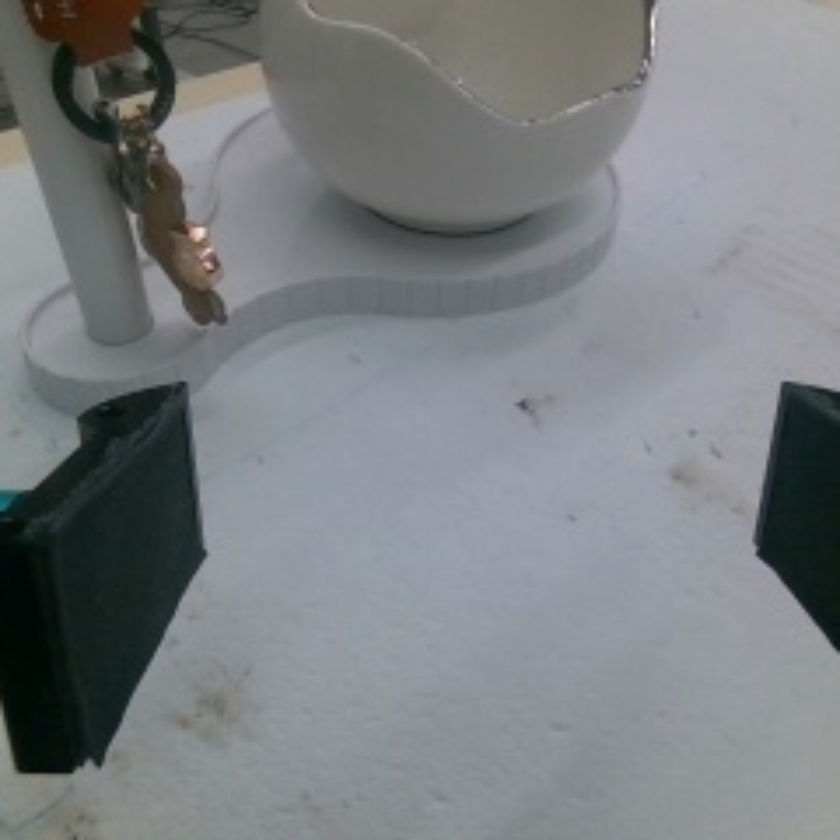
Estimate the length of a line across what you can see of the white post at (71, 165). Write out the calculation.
Real size ≈ 1.9 cm
Edge pixels: (38, 177), (105, 154)
Apparent size = √((105 − 38)² + (177 − 154)²) = 71 px
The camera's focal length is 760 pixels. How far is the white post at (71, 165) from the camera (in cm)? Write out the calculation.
Depth = focal length × real size ÷ apparent size = 760 × 1.9 ÷ 71 = 20.3 cm
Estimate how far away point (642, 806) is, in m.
0.158
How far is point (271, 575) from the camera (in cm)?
19.2
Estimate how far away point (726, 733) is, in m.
0.170
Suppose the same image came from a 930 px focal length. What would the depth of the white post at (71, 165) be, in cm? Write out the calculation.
Depth = focal length × real size ÷ apparent size = 930 × 1.9 ÷ 71 = 24.9 cm
